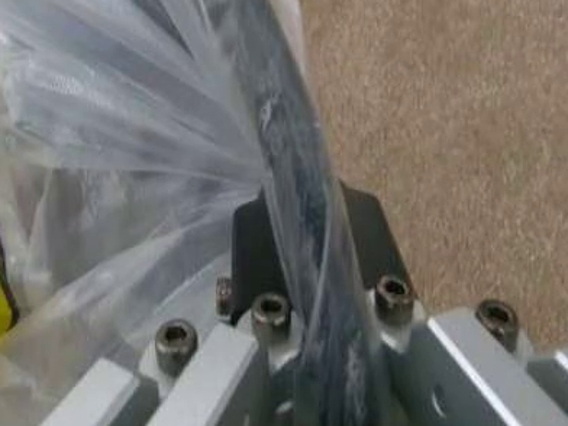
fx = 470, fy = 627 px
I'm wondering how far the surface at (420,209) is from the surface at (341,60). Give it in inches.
Approx. 5.2 inches
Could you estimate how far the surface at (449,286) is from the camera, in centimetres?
Approx. 36.8 centimetres
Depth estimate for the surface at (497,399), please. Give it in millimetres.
Approx. 71 millimetres
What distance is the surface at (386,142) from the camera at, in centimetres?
Approx. 41.2 centimetres
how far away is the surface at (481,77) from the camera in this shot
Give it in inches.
Approx. 15.7 inches
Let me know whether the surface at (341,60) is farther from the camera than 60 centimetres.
No
